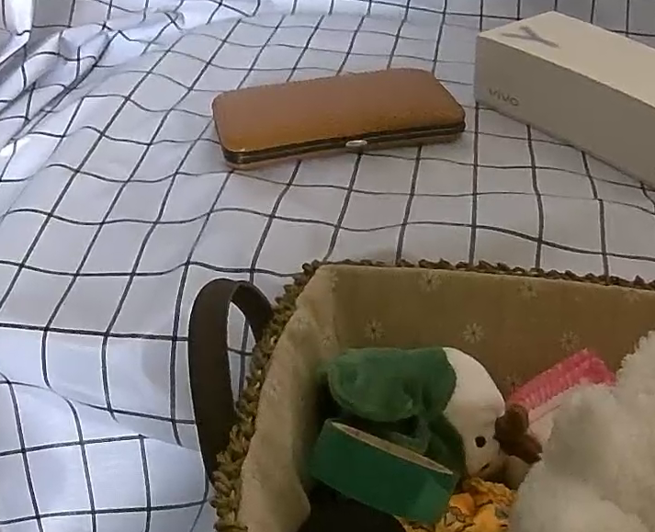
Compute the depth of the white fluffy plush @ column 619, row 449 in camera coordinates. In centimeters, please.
18.6 centimeters
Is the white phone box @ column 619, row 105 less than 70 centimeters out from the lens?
yes
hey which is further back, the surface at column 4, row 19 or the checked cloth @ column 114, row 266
the surface at column 4, row 19
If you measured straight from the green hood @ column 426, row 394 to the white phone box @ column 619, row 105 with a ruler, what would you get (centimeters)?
23.0 centimeters
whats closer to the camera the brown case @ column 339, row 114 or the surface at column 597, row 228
the surface at column 597, row 228
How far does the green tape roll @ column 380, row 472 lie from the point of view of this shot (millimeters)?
195 millimeters
